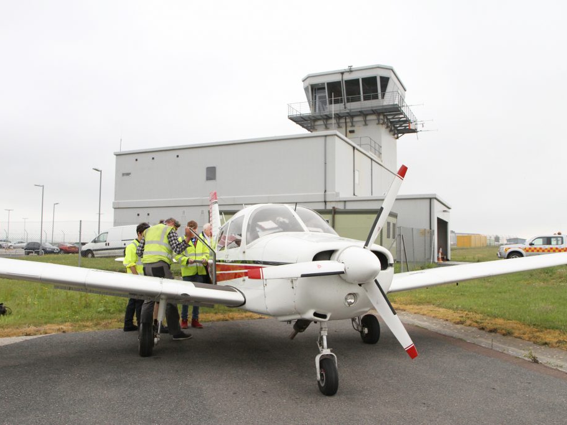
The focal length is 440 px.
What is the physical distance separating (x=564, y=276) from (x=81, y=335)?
1402 cm

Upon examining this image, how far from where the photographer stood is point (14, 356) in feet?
18.5

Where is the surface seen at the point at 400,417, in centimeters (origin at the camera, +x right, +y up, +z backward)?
(100, -175, -377)

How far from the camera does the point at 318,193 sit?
23.1 m

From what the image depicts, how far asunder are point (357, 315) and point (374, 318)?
6.79ft

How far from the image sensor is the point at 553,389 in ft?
14.7

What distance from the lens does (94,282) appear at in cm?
523

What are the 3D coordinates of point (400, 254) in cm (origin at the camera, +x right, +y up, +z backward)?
(458, -163, -1734)

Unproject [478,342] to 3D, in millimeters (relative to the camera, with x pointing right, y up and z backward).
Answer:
(2927, -1948, -6653)

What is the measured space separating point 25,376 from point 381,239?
1362 cm

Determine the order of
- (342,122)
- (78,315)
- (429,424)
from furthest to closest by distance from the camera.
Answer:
(342,122) > (78,315) > (429,424)

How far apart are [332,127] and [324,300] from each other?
28554 millimetres

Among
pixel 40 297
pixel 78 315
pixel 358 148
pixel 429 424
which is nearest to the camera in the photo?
pixel 429 424

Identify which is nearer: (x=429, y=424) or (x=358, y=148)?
(x=429, y=424)

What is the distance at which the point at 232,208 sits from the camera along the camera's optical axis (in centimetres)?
2501

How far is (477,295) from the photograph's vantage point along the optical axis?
11294 millimetres

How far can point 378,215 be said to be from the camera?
15.9 ft

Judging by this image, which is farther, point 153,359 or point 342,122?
point 342,122

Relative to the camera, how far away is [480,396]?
4.30 metres

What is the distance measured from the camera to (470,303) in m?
10.0

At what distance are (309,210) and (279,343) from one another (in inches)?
82.6

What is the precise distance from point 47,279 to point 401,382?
163 inches

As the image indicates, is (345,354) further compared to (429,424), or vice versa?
(345,354)
